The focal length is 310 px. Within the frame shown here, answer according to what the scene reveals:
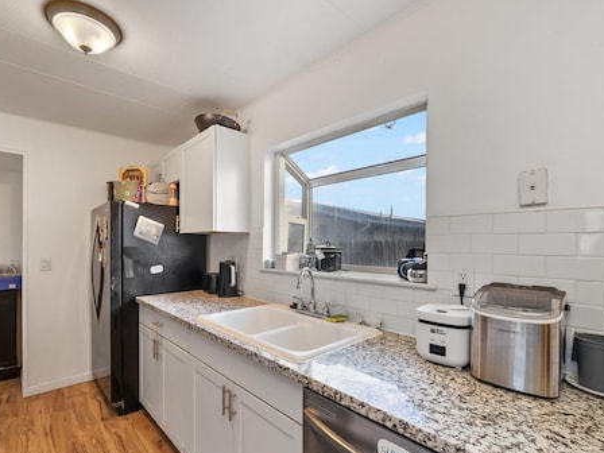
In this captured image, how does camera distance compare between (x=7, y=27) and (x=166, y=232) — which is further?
(x=166, y=232)

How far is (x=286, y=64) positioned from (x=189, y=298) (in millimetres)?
1735

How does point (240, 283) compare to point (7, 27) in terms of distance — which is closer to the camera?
point (7, 27)

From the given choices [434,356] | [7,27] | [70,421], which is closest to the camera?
[434,356]

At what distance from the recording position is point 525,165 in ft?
3.87

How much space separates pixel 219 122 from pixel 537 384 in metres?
2.28

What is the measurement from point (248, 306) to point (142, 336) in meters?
0.90

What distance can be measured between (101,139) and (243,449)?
10.0ft

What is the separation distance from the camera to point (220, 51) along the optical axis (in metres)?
1.82

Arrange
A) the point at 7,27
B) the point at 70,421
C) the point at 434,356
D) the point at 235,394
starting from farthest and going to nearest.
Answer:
the point at 70,421 → the point at 7,27 → the point at 235,394 → the point at 434,356

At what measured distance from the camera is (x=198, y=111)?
2576 mm

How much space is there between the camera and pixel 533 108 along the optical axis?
3.86ft

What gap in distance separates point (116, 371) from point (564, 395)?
263 centimetres

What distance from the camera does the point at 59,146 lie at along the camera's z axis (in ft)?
9.09

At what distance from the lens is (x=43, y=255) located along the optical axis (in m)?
2.67

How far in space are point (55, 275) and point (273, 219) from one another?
7.05 feet

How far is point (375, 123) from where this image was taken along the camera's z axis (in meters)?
1.83

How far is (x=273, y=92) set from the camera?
2.28m

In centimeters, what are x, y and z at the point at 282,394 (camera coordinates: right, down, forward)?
(-7, 60, 107)

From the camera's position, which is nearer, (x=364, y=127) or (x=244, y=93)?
(x=364, y=127)

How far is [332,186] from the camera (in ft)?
7.24

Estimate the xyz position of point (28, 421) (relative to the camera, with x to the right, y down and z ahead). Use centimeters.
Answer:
(-201, 143, 209)

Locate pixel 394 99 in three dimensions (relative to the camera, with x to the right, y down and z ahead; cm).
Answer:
(45, -62, 159)
